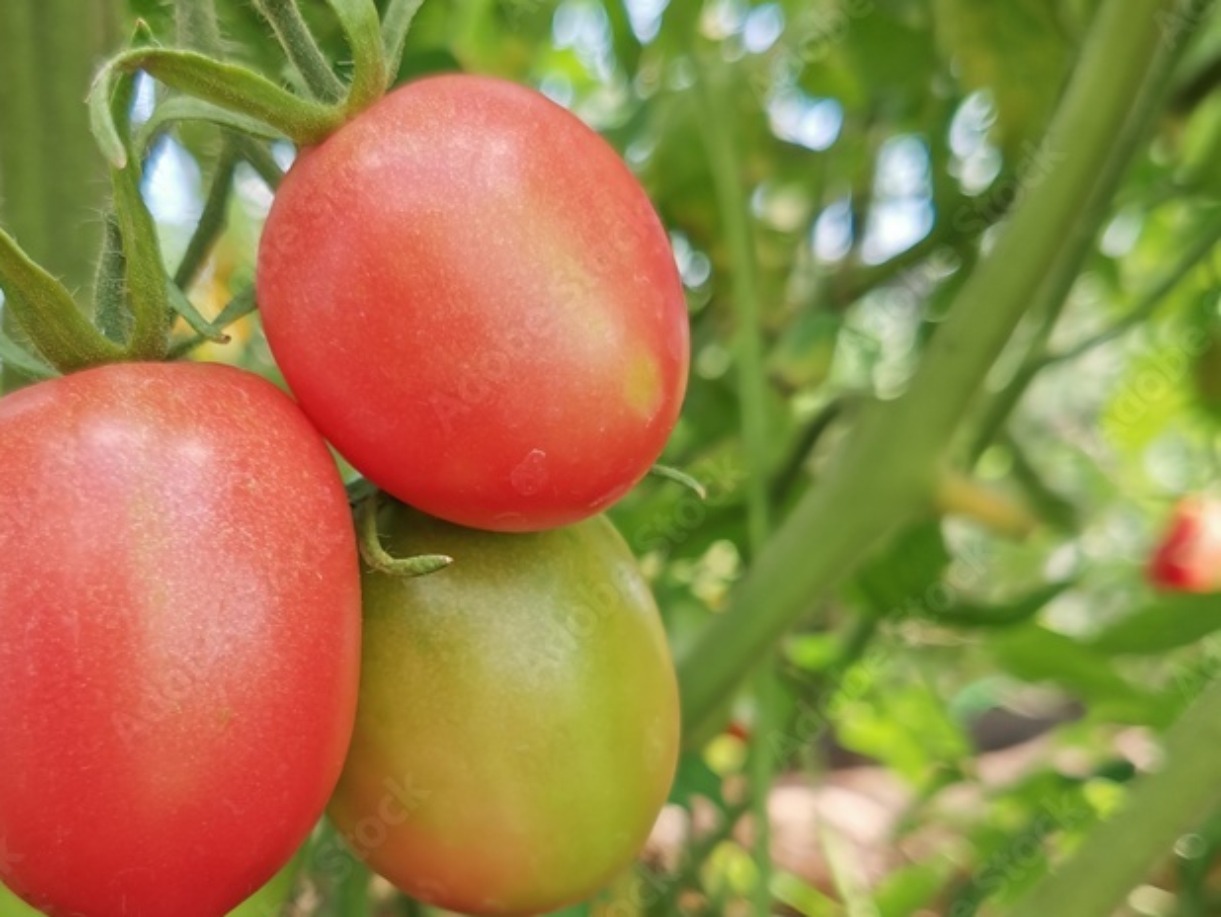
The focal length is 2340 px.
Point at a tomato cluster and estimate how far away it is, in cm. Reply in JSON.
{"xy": [255, 607], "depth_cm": 25.6}
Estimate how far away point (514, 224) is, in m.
0.262
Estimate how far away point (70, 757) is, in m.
0.256
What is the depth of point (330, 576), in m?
0.264
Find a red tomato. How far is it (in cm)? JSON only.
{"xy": [137, 643], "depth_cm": 25.3}
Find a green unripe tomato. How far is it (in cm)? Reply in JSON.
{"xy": [508, 718], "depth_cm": 29.4}
